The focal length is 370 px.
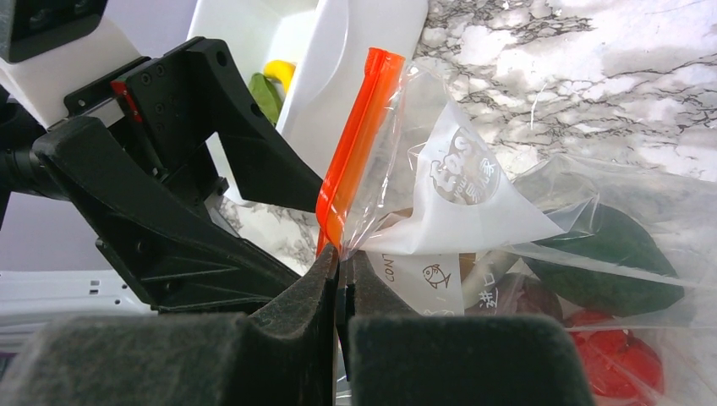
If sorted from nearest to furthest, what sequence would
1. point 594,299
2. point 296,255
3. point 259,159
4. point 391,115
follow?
point 391,115 → point 259,159 → point 594,299 → point 296,255

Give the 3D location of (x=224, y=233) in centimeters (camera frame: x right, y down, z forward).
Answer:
(-6.2, 1.3, 16.6)

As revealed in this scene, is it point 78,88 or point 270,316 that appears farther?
point 78,88

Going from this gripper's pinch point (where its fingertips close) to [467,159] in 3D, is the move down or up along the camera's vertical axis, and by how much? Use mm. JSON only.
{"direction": "up", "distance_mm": 36}

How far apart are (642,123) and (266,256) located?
0.265 meters

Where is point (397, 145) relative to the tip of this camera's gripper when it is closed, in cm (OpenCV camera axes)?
(2.0, -4.1, -1.3)

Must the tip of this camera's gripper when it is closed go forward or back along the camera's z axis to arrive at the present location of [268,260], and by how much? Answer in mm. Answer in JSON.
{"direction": "forward", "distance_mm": 24}

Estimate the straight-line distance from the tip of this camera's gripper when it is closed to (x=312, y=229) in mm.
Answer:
355

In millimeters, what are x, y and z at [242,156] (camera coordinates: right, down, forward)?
(-71, -29, 217)

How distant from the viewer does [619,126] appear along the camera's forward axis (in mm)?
261

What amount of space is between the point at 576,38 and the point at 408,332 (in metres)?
0.346

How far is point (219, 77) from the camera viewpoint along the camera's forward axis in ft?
0.626

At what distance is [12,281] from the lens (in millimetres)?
380

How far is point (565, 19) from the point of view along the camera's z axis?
11.99 inches

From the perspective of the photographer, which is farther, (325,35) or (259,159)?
(325,35)

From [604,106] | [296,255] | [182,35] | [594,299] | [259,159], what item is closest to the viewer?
[259,159]

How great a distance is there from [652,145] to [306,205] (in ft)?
0.774

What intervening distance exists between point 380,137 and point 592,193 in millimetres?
209

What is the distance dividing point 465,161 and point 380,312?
0.084m

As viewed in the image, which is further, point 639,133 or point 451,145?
point 639,133

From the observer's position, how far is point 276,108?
1.782ft

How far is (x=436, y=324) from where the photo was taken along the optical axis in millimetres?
34

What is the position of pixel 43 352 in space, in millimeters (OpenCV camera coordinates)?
(-28, 13, 32)

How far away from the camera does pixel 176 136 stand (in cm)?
18.8

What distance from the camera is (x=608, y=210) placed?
10.15 inches

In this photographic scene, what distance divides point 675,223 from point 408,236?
0.203 meters

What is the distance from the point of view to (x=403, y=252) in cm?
13.7
